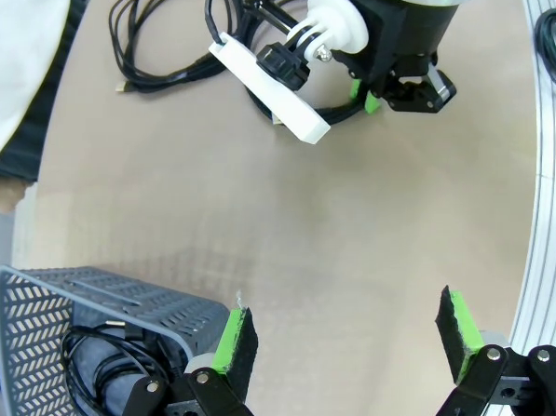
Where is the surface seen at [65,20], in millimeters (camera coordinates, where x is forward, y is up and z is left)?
(361, 271, 302)

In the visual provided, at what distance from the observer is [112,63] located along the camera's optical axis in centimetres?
36.5

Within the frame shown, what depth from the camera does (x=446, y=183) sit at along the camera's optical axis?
302mm

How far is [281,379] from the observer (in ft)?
1.034

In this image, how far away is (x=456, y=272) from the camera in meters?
0.296

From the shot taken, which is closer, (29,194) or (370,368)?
(370,368)

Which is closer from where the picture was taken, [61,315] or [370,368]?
[370,368]

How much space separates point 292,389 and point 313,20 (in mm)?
324

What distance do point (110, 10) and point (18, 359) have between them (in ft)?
1.485

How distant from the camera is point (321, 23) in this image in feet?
0.487

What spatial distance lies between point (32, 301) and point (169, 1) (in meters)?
0.391

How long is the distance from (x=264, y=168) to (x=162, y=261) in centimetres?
14.5

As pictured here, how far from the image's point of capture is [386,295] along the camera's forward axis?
30.5 centimetres

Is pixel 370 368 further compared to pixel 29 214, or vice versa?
pixel 29 214

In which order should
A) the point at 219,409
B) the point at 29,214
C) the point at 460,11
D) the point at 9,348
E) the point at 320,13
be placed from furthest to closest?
the point at 29,214 > the point at 460,11 > the point at 9,348 > the point at 320,13 > the point at 219,409

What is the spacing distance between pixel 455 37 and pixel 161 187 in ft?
1.197

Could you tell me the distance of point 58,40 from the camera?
0.358 meters

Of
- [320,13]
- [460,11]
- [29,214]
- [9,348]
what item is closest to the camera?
[320,13]

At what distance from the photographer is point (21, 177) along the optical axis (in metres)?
0.430

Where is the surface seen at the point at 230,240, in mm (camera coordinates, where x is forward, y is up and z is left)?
(330, -32, 47)

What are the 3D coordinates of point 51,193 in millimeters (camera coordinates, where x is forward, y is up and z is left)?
(369, 20, 293)

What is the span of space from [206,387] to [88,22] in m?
0.499

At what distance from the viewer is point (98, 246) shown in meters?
0.354
